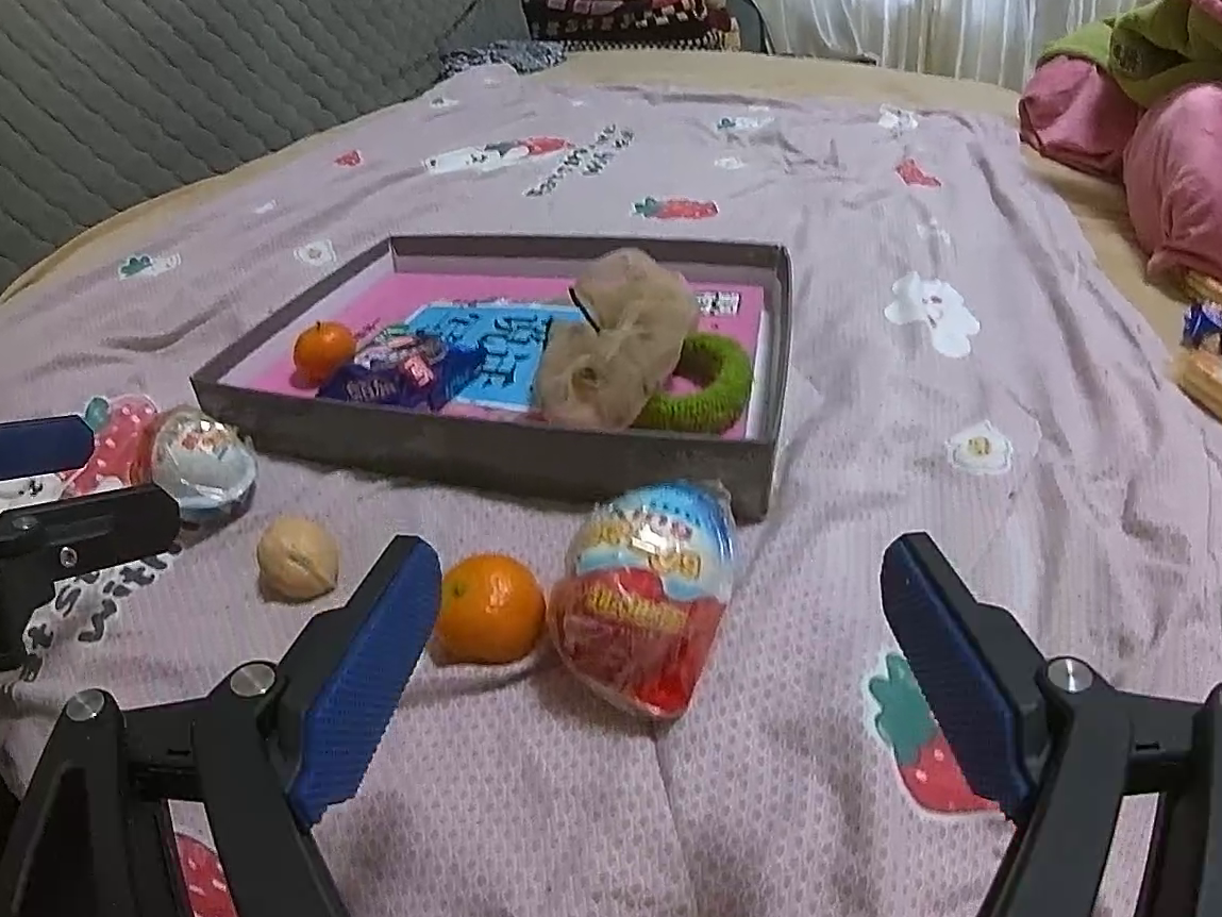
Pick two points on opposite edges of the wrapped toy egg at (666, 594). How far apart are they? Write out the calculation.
Actual size ≈ 5.0 cm
Endpoints: (566, 557), (724, 616)
Size in pixels = √((724 - 566)² + (616 - 557)²) = 169 px
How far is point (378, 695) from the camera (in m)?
0.08
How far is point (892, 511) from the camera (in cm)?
25.4
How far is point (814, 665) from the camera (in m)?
0.19
